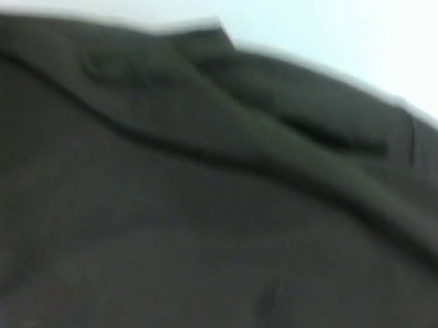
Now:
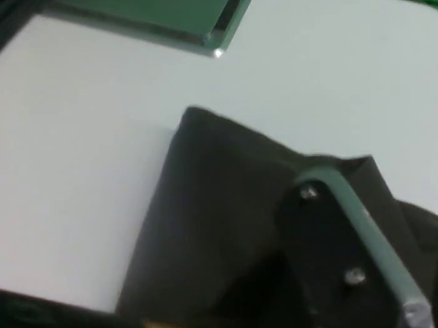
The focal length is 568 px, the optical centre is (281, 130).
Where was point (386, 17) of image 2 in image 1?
out of view
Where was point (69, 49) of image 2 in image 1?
out of view
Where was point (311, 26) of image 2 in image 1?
out of view
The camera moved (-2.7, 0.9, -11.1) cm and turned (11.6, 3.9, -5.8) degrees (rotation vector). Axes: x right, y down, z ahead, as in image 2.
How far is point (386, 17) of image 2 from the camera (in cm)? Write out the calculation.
Same point in image 1: out of view, so can't triangulate
Estimated depth ≈ 55.6 cm
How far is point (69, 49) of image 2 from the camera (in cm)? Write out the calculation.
Same point in image 1: out of view, so can't triangulate
Estimated depth ≈ 58.4 cm
